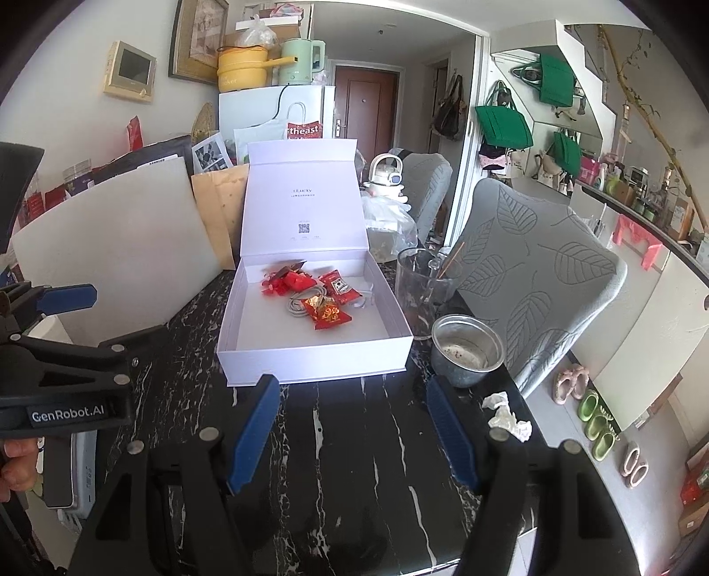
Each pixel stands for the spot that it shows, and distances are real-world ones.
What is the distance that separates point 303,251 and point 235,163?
1.774ft

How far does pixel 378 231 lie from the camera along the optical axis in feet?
1.59

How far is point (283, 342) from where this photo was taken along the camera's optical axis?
0.36 m

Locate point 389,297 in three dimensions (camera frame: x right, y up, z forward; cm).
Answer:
(5.1, 1.3, 37.7)

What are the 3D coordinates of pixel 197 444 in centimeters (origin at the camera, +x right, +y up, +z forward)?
(-4.8, -4.3, 6.7)

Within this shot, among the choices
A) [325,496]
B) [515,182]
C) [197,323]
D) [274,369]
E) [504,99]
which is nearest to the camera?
[325,496]

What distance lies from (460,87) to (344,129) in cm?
219.3

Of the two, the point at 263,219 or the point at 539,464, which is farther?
the point at 263,219

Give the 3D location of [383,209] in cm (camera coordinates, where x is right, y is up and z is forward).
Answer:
(6.0, 19.0, 51.0)

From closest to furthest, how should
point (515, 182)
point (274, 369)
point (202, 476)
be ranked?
point (202, 476) < point (274, 369) < point (515, 182)

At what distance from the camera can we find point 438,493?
21.2cm

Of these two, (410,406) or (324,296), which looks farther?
(324,296)

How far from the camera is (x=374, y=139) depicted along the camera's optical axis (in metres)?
3.57

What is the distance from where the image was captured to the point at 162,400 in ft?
0.86

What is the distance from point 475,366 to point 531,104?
2.52m

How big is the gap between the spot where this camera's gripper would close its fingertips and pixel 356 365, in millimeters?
188

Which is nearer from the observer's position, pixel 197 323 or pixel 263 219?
pixel 197 323

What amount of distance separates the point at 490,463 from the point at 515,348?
0.48 m

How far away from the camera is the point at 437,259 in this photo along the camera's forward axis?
381mm

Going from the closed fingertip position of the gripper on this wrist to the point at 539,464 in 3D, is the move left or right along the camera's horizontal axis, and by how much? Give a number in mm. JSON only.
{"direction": "right", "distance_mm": 58}

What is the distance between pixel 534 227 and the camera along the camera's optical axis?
475 mm

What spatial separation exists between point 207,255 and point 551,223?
2.295 ft

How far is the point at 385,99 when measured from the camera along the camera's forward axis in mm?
3136

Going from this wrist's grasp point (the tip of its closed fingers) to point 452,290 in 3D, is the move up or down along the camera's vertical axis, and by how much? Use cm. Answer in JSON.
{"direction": "up", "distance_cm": 5.6}

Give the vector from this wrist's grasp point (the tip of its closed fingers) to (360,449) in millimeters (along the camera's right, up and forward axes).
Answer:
(7, -110, 122)

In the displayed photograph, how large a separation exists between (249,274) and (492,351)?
404 mm

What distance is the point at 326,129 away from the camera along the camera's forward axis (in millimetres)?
1006
